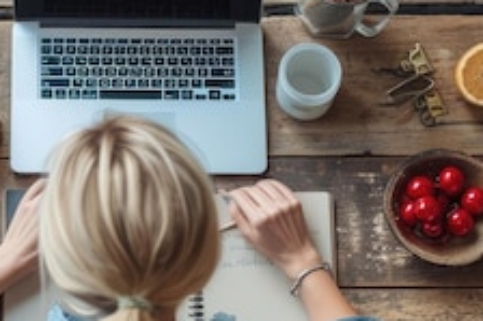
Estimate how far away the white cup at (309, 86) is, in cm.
178.3
